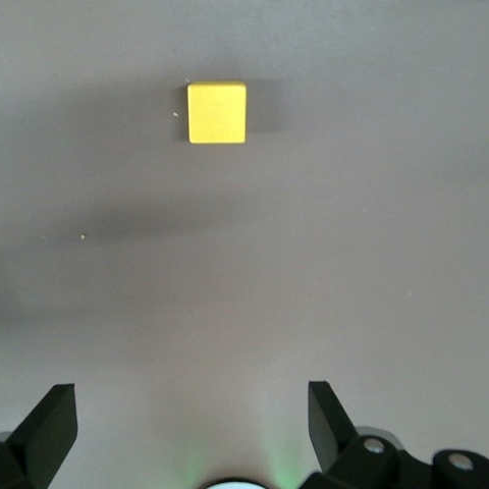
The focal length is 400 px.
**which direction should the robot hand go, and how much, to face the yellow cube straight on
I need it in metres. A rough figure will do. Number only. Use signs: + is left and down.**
(-0.01, -0.16)

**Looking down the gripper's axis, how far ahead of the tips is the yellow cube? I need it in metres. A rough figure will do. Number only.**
0.19

